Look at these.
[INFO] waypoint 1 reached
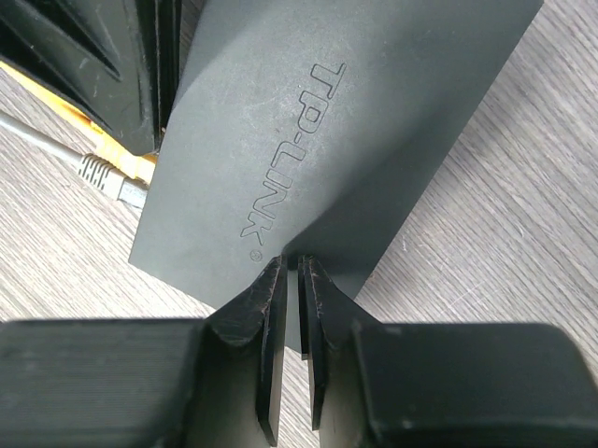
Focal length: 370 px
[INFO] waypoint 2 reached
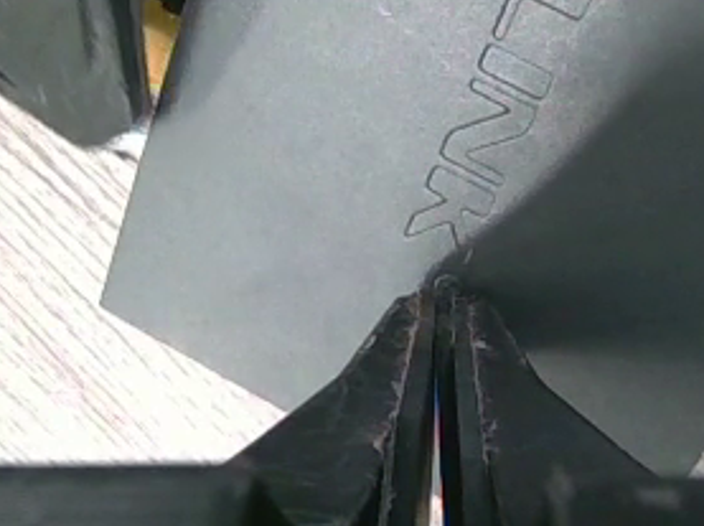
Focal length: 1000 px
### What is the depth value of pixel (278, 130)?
It's 152 mm away.

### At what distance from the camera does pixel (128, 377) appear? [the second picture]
217 mm or so.

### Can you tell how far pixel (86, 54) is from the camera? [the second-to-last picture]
Roughly 116 mm.

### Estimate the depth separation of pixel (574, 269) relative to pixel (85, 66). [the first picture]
Around 36 mm, I think.

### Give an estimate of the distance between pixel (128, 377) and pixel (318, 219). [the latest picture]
Around 81 mm.

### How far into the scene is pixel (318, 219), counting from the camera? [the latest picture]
It's about 155 mm away.

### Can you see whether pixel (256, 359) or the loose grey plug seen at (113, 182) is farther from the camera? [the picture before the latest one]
the loose grey plug seen at (113, 182)

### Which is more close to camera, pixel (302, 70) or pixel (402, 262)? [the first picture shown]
That would be pixel (302, 70).

